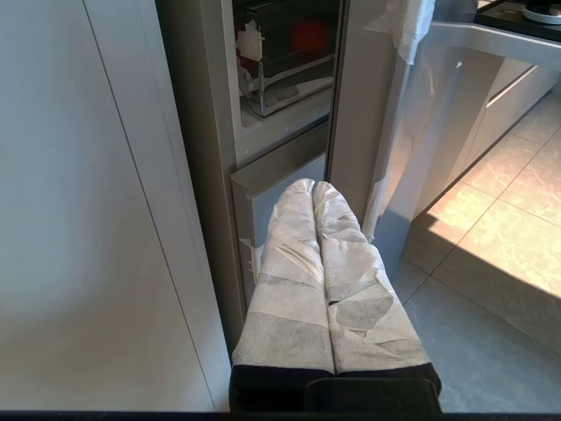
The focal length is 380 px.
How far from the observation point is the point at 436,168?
134.7 cm

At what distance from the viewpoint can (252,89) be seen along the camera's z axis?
502mm

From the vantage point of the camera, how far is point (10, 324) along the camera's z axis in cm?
38.4

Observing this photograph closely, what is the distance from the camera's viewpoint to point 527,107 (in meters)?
2.04

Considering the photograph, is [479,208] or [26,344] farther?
[479,208]

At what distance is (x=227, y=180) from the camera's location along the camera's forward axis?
52.5cm

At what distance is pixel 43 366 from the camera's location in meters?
0.44

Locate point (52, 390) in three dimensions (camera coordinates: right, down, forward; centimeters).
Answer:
(-28.7, 22.7, 47.1)

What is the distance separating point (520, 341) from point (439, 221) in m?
0.53

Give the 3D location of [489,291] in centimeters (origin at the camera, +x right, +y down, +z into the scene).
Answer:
(73.3, 28.3, 132.6)

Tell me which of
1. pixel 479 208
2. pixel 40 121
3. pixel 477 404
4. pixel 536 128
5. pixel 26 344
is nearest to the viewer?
pixel 40 121

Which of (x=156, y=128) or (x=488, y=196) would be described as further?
(x=488, y=196)

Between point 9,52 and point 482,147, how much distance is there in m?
1.84

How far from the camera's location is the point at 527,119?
6.938 ft

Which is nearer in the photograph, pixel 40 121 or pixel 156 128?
pixel 40 121

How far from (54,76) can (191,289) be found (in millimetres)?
392

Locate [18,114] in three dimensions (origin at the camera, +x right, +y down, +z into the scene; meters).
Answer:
(-0.211, -0.078, 0.304)

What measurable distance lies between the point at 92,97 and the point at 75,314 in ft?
0.85

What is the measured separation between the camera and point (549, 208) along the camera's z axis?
162.1cm

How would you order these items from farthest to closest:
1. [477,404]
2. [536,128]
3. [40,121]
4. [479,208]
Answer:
[536,128] > [479,208] > [477,404] > [40,121]

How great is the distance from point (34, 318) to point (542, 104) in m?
2.67

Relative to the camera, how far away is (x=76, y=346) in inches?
18.52

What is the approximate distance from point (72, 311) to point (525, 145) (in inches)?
85.53
